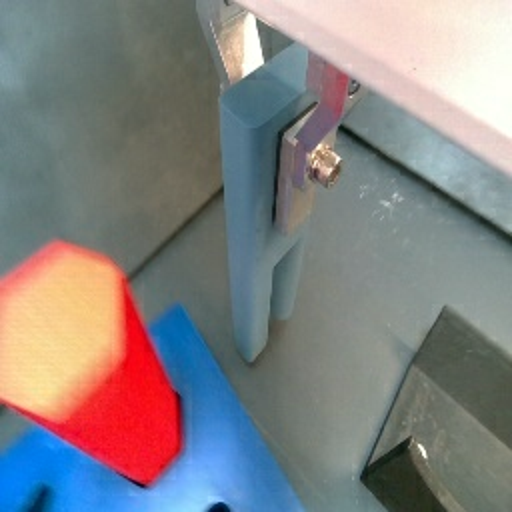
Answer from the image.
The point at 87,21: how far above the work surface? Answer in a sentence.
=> Its height is 0.114 m.
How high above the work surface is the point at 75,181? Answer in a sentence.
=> Its height is 0.061 m.
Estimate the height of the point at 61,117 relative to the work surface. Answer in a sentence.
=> It's 0.086 m up.
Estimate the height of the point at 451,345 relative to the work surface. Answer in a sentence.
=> Its height is 0.026 m.
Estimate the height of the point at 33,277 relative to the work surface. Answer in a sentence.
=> It's 0.151 m up.
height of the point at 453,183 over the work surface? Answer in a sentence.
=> Its height is 0.017 m.
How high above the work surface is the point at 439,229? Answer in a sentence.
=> It's 0.000 m up.
